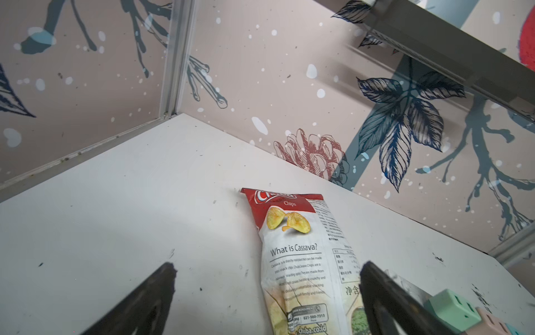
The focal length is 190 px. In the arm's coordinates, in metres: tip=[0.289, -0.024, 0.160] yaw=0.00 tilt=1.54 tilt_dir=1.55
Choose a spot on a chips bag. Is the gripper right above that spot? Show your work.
Chips bag: at (301, 261)
Going straight down, the gripper lands: below the picture
Gap right in the picture ~ 0.090 m
Gap up in the picture ~ 0.092 m
Picture right, in the arm's axes = (cos(yaw), sin(yaw)) = (cos(0.00), sin(0.00)) = (1.000, 0.000)
Picture up, in the arm's axes = (-sin(yaw), cos(yaw)) = (0.000, 1.000)
Move = gap right * picture right + gap up * picture up = 0.090 * (1.000, 0.000) + 0.092 * (0.000, 1.000) = (0.090, 0.092) m
Goal = tip + move = (0.289, -0.024) + (0.090, 0.092) = (0.379, 0.068) m
Length of the move = sqrt(0.090**2 + 0.092**2) = 0.129 m
Lined up (within 0.02 m)? 0.129 >= 0.02, so no
